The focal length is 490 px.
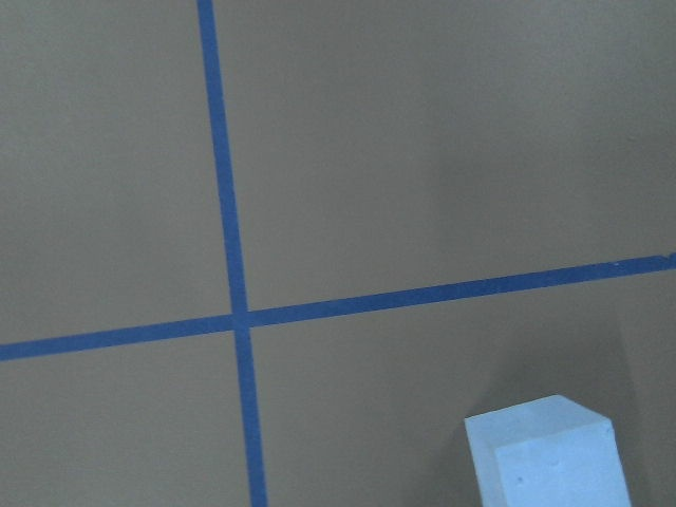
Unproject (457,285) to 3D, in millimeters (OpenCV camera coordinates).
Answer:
(75, 19, 305)

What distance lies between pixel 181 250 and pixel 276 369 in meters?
0.09

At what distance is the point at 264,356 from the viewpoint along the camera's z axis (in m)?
0.30

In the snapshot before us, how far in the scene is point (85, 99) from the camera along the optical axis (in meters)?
0.31

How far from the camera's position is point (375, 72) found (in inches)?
12.27

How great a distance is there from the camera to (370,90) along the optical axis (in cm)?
31.1

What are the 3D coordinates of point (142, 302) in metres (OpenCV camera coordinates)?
(-0.121, 0.029, 0.302)

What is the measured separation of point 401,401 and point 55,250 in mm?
234

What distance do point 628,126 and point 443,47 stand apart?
0.13 m

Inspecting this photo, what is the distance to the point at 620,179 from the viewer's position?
0.31 metres

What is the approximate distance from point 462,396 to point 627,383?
10.3 centimetres

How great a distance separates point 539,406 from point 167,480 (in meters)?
0.23

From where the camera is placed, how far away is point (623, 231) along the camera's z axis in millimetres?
307

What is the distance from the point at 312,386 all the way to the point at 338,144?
151 mm

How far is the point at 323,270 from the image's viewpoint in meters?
0.30

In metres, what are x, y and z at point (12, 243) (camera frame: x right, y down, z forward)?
(-0.202, -0.008, 0.304)

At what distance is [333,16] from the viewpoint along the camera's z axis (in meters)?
0.31

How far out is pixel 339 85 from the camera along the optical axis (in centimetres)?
31.1
